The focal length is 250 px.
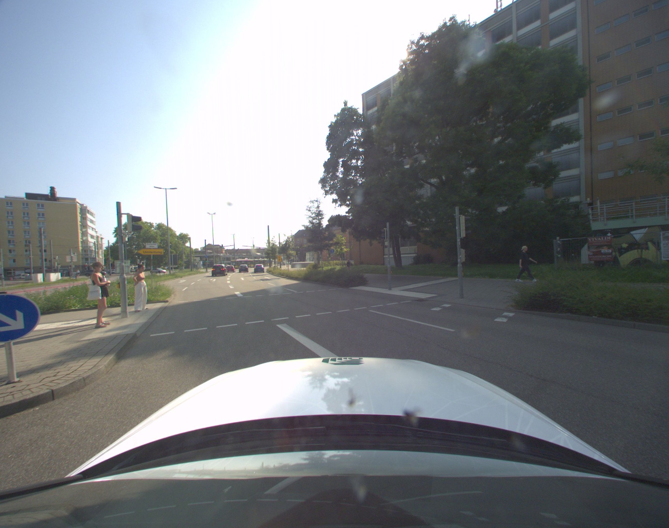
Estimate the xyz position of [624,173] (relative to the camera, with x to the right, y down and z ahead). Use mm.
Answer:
(6653, -2055, 5830)

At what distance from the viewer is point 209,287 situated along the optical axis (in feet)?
60.5

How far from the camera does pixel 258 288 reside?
1718cm

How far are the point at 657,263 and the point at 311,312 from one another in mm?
15312

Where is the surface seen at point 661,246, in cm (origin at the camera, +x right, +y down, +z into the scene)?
(1402, -68, 1090)

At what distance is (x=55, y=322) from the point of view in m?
3.56

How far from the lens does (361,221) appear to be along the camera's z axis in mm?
19609

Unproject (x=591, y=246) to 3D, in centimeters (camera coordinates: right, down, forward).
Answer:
(1279, -83, 1267)

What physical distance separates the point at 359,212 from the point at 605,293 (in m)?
14.5

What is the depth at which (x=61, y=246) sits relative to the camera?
254ft

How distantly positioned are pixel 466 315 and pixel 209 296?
38.4ft

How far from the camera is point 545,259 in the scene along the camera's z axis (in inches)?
832

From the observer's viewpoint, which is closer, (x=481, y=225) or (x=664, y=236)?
(x=664, y=236)

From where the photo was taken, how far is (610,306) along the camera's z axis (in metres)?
5.71

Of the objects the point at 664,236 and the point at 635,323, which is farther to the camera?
the point at 664,236

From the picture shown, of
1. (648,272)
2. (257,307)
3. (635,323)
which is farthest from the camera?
(648,272)

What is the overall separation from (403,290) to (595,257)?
9837mm

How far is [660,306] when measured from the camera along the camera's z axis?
5.18 m

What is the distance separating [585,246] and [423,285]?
995cm

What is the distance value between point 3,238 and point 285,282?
104 meters

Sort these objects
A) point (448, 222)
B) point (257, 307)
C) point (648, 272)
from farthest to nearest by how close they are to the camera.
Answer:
point (448, 222)
point (648, 272)
point (257, 307)

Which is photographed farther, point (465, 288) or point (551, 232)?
point (551, 232)

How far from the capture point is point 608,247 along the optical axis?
1223 cm
